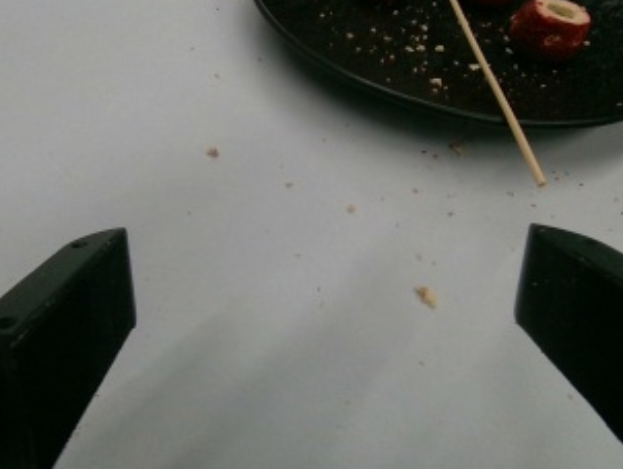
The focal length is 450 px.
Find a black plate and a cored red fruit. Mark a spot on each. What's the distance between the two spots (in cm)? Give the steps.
Black plate: pixel (392, 48), depth: about 20.3 cm
Cored red fruit: pixel (549, 23), depth: about 19.2 cm
Offset across the image: about 6.5 cm
Depth offset = 20.3 - 19.2 = 1.1 cm
Straight-line distance = sqrt(offset across the image^2 + depth offset^2) = sqrt(6.5^2 + 1.1^2) = 6.6 cm
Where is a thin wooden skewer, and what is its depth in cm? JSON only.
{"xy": [504, 104], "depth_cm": 15.8}
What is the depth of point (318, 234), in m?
0.153
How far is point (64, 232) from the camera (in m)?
0.147
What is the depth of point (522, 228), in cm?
16.0
